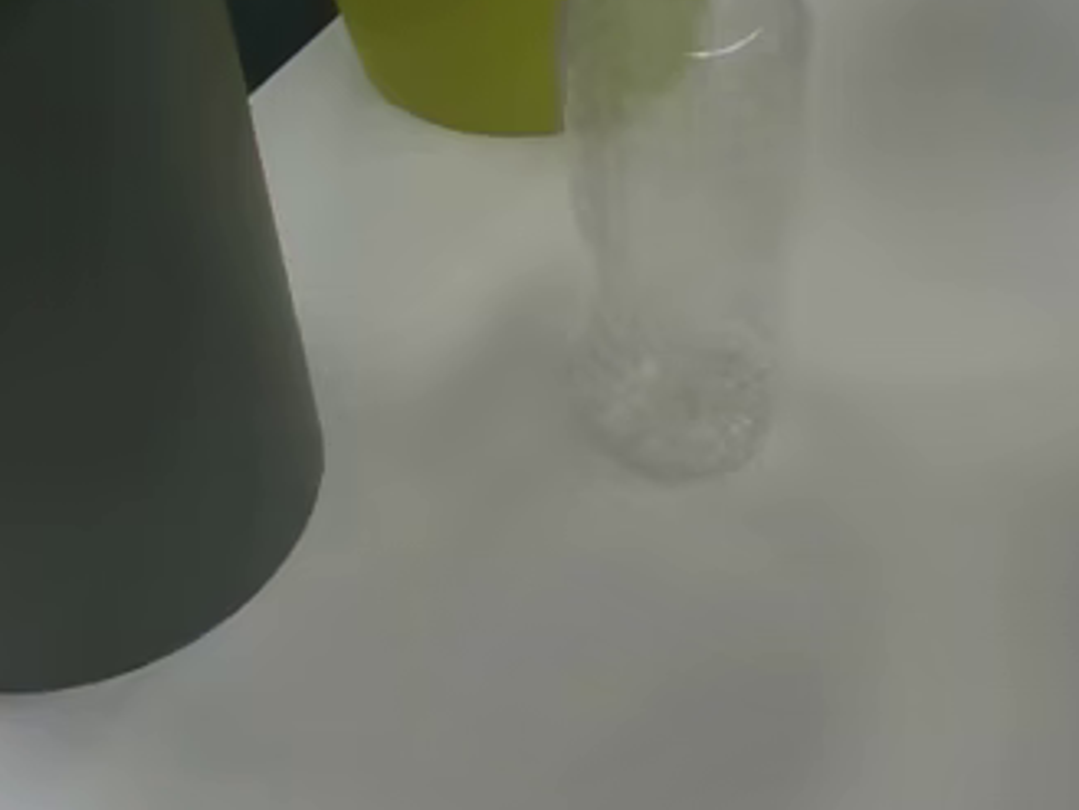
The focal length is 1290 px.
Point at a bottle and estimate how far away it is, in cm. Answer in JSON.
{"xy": [683, 54], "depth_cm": 30.9}
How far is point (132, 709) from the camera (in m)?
0.383
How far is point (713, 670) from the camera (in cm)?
39.2
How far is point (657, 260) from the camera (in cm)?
35.7
